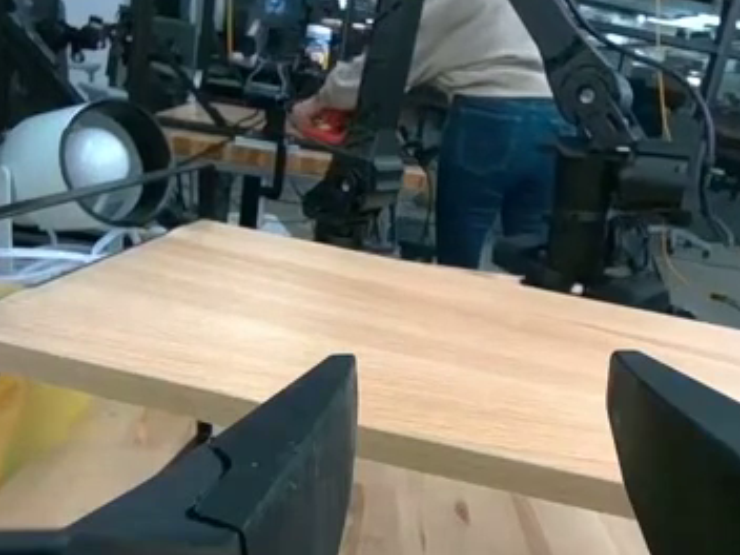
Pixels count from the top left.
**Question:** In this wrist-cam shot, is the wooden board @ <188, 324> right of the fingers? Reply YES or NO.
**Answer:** NO.

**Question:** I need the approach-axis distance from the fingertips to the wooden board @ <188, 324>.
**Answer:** Approximately 15.0 centimetres.

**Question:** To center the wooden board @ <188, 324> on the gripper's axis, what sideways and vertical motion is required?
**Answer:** Left by 10.6 centimetres, then down by 5.6 centimetres.

